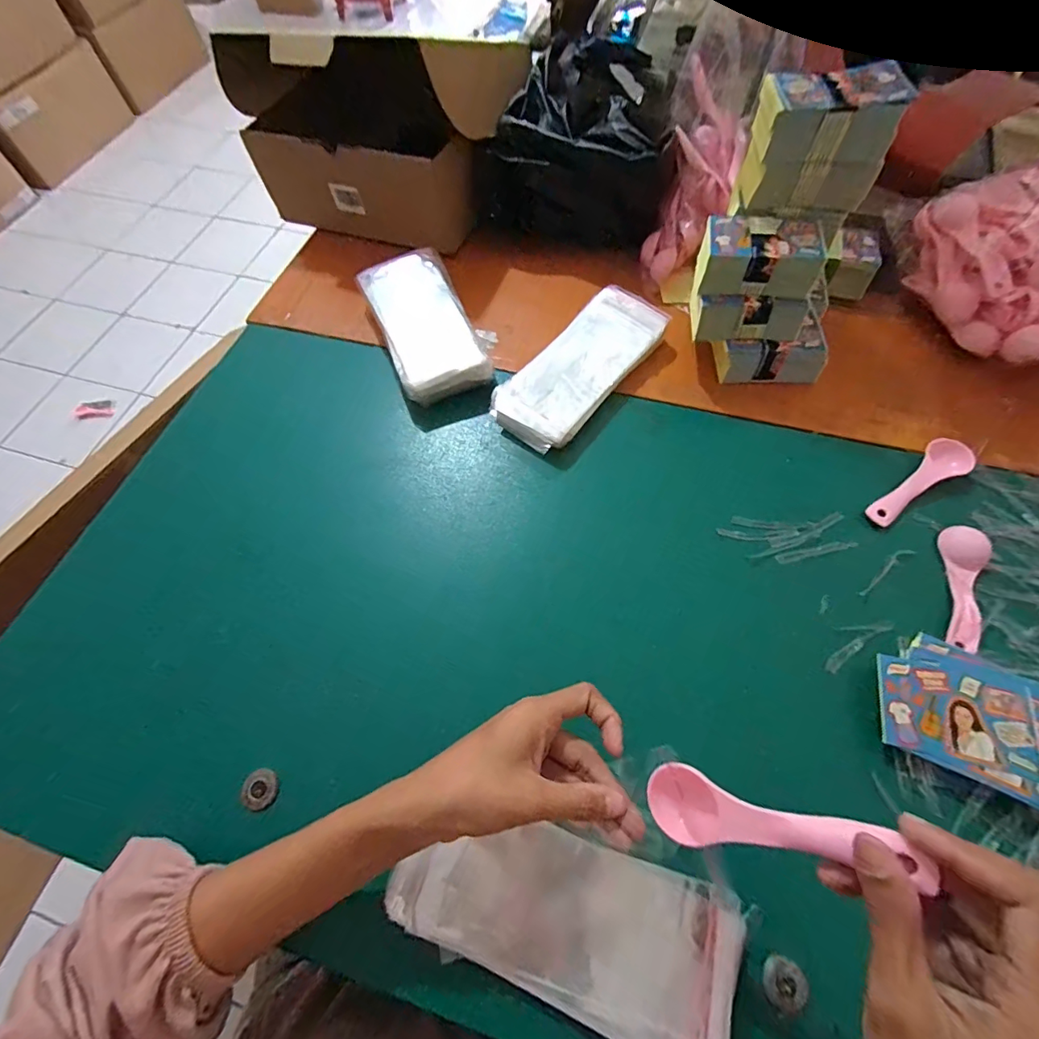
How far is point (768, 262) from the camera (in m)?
0.408
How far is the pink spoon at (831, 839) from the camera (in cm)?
21.8
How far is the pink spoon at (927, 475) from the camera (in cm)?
41.7
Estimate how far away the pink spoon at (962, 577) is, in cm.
38.2
